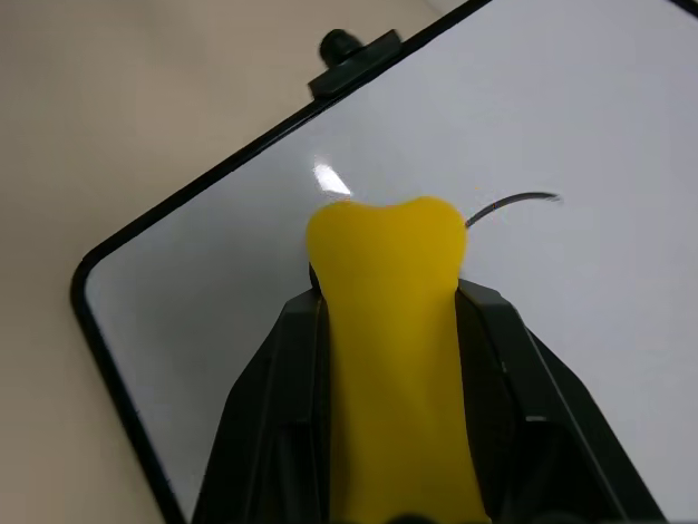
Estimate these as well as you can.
[INFO] greater camera distance (the point at column 135, row 376, the point at column 549, row 12): the point at column 549, row 12
[INFO] depth reading for the point at column 417, row 330: 9 cm
[INFO] distance from camera to the point at column 543, row 419: 6 cm
[INFO] the point at column 521, row 152 z distance from camera: 12 cm
[INFO] the point at column 178, row 224 z-depth: 12 cm
